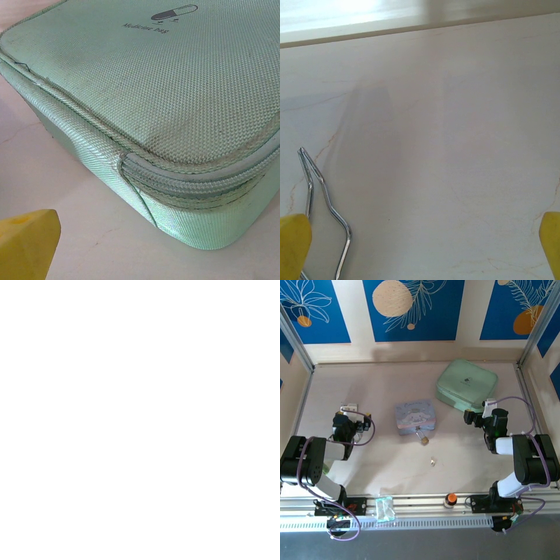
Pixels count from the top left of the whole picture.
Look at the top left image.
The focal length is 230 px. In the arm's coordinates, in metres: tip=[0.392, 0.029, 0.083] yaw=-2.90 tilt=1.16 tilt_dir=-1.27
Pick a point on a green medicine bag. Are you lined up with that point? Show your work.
Green medicine bag: at (176, 105)
Going straight down, the gripper lands at: (188, 260)
Error right in the picture ~ 0.006 m (measured parallel to the ground, though from here the point appears left of the landing spot)
Error up in the picture ~ 0.048 m
Picture right, in the arm's axes = (cos(yaw), sin(yaw)) = (cos(-2.90), sin(-2.90)) = (-0.971, -0.239)
Picture up, in the arm's axes = (-sin(yaw), cos(yaw)) = (0.239, -0.971)
Move = error right * picture right + error up * picture up = 0.006 * (-0.971, -0.239) + 0.048 * (0.239, -0.971) = (0.006, -0.048) m
New position = tip + move = (0.392, 0.029) + (0.006, -0.048) = (0.398, -0.019) m
Distance to move = sqrt(0.006**2 + (-0.048)**2) = 0.048 m
Lined up (within 0.02 m)? 0.048 >= 0.02, so no
